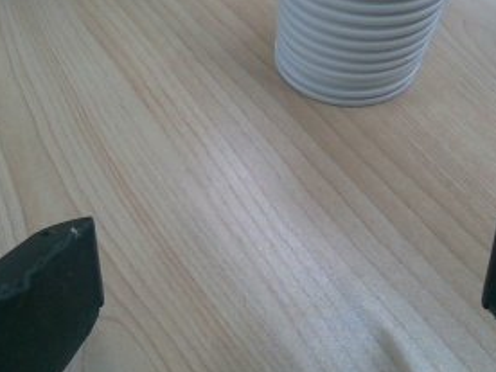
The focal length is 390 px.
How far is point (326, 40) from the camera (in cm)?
15.9
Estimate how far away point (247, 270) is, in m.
0.143
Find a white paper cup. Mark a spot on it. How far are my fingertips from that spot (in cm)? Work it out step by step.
Where the fingertips would meet: at (287, 229), depth ≈ 11.2 cm
White paper cup: at (353, 35), depth ≈ 15.3 cm
Ahead = object depth − fingertip depth = 15.3 − 11.2 = 4.1 cm
Right of the fingertips ≈ 2.9 cm
Down from the fingertips ≈ -7.4 cm
Total distance = √(ahead² + right² + down²) = √(4.1² + 2.9² + (-7.4)²) = 8.9 cm
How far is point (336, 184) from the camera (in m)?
0.162
